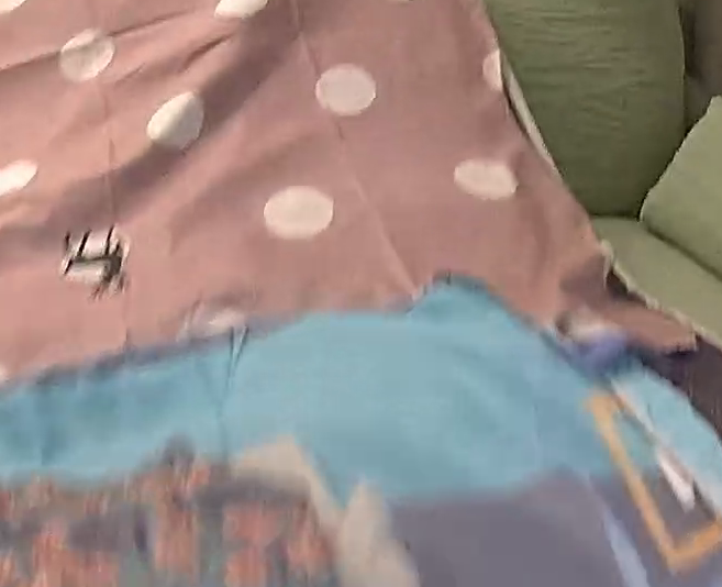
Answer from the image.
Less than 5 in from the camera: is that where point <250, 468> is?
no
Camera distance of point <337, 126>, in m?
0.706 m
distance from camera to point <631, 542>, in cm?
26.3 cm
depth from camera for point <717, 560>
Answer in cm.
25.8 cm
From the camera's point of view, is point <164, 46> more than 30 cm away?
yes
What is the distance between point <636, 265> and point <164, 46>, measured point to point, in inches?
22.7 in
